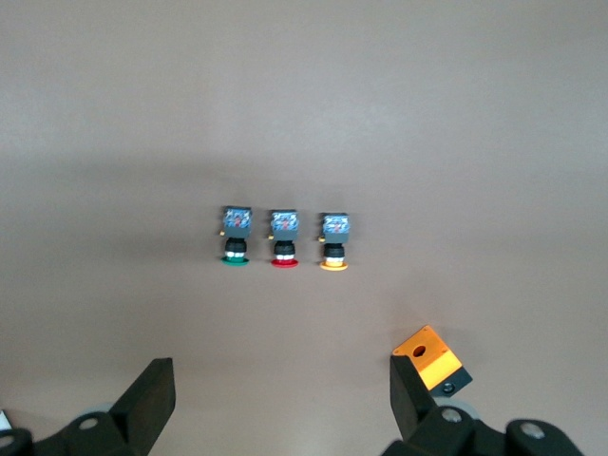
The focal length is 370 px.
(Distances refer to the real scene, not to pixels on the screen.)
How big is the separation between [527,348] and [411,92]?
0.455m

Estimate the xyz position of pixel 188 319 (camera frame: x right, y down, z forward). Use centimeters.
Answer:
(-17.1, 13.1, 53.2)

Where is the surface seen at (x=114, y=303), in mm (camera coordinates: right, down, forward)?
(-271, 105, 516)

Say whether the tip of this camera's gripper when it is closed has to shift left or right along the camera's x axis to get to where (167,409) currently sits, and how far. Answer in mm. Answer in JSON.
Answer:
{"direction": "left", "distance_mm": 43}

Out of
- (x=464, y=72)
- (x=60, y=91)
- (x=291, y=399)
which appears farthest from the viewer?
(x=291, y=399)

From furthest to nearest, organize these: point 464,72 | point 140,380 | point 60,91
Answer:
point 464,72
point 60,91
point 140,380

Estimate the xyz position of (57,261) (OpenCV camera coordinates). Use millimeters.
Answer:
(-338, 44, 495)

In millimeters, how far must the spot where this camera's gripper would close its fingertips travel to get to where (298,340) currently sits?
409

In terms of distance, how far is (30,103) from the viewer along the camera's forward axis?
1.464ft

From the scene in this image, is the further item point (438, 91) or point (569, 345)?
point (569, 345)

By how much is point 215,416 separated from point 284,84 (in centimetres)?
50.5

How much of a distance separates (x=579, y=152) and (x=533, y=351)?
325 millimetres

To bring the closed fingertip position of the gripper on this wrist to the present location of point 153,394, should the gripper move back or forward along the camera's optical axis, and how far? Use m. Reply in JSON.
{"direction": "back", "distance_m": 0.035}

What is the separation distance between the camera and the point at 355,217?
1.708ft

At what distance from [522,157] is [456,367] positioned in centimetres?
31.3

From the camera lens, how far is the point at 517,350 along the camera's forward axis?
1.970ft

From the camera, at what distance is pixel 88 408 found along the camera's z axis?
54.9cm

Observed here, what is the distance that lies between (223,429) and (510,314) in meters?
0.494

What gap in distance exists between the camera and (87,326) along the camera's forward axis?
20.47 inches

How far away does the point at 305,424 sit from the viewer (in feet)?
1.953

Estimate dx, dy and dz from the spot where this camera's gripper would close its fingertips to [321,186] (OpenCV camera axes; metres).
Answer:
(0.032, -0.119, 0.342)

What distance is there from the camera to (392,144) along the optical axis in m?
0.502

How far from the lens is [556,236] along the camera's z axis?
1.831ft

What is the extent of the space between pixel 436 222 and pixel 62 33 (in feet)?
1.765

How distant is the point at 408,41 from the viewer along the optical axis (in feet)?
1.546
